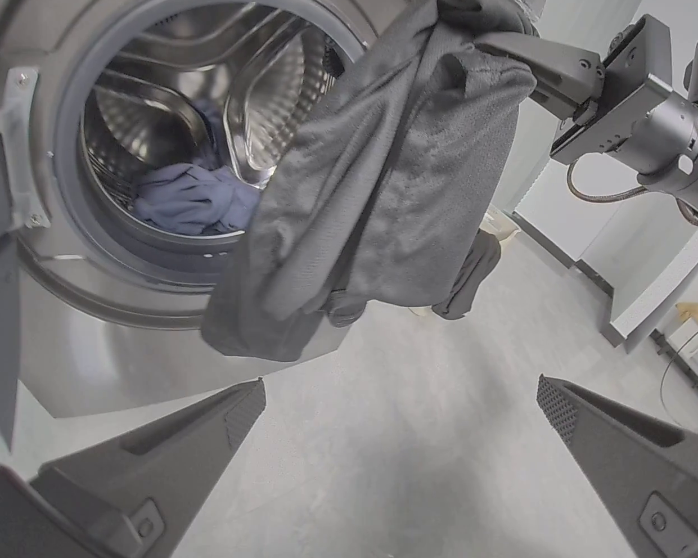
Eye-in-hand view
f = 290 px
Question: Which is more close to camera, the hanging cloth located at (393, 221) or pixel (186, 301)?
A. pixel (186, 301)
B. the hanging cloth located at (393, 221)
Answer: B.

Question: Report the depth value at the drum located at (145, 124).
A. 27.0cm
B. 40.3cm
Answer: B.

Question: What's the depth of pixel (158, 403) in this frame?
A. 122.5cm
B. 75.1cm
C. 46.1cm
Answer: C.

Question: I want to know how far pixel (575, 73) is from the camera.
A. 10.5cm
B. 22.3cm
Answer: A.

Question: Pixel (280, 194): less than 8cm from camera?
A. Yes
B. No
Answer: B.

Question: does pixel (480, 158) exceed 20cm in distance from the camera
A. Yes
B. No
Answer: B.

